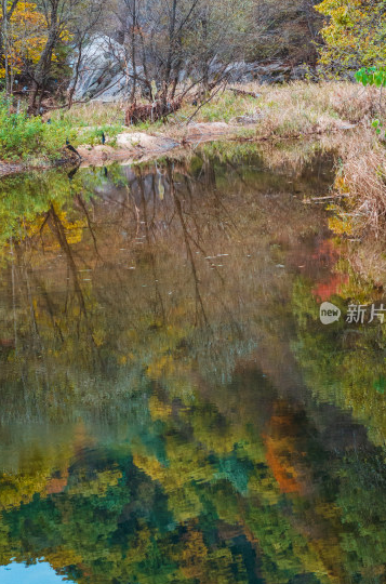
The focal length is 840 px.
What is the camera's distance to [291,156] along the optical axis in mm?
23756

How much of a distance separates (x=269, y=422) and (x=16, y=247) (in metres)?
8.29

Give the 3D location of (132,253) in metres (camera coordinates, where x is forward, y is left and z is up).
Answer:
(12.46, 0.90, 0.57)

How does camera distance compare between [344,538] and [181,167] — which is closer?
[344,538]

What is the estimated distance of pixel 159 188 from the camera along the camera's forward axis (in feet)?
63.3

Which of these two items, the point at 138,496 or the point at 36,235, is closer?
the point at 138,496

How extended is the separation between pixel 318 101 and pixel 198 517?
26.7 m

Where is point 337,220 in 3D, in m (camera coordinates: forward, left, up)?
(13.98, -2.41, 1.19)

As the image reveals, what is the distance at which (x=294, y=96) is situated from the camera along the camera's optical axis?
32147mm

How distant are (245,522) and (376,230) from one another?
344 inches

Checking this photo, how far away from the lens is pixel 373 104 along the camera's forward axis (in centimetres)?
2171

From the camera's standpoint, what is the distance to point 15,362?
7796mm

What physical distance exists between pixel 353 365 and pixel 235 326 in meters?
1.61

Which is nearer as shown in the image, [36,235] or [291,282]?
[291,282]

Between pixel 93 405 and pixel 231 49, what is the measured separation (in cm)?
2821

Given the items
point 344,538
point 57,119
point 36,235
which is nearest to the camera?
point 344,538

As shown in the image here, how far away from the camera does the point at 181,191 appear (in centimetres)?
1858

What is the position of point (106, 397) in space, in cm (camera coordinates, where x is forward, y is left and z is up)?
(679, 70, -85)

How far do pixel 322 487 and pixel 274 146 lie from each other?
22823mm

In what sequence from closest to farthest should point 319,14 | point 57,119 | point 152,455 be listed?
point 152,455 < point 57,119 < point 319,14

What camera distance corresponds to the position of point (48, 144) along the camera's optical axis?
25.5 metres

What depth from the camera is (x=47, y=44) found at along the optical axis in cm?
3106

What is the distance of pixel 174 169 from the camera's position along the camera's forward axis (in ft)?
75.3
